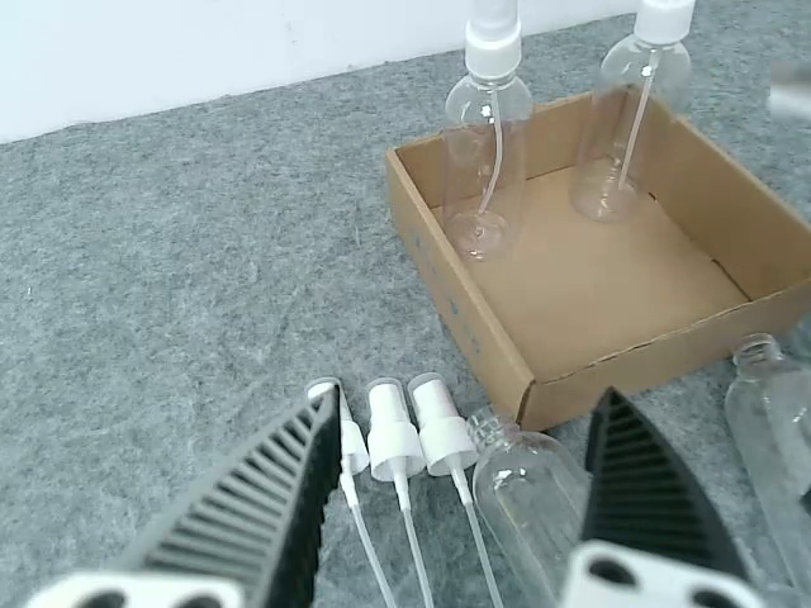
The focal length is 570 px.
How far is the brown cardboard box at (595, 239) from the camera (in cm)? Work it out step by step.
Physical span ≈ 18.4 cm
Endpoints: (435, 302), (754, 178)
Span in the image = √((754 − 435)² + (302 − 178)²) = 342 px
Depth = focal length × physical span ÷ span in the image = 570 × 18.4 ÷ 342 = 30.7 cm
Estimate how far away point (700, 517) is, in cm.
8.6
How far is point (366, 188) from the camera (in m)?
0.397
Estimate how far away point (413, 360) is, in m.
0.313
